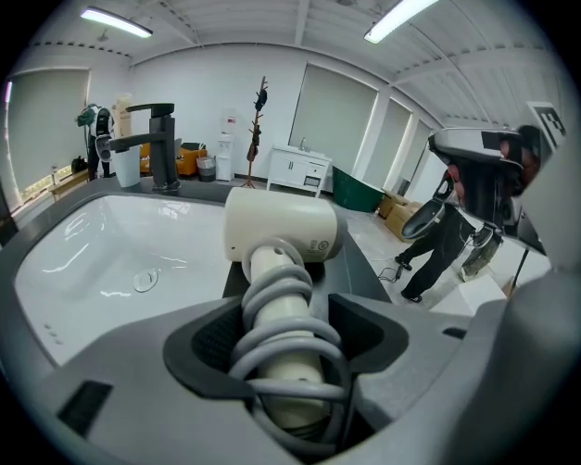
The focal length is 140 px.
Estimate how far from the lens the point at [316, 109] is. Tell me briefly. Answer: Looks like 7.2 ft.
How far from the point at [215, 144] is the point at [370, 137]? Tell me briefly. Answer: About 10.9 ft apart.
What's the camera's distance to the point at [248, 133]? Tell me briefly. Answer: Close to 7.6 ft.
Taking the point at [334, 139] as the reference, how far behind it is the point at [386, 182] in depth? Tell me briefly. Answer: It's 1.9 ft deeper.
At what distance from the camera does the point at [392, 211] appear? Tell me briefly. Answer: 7.8 ft or so.
Please tell me the depth of the point at [215, 144] as seen from the camera. Tell me briefly. Answer: That's 7.6 ft.
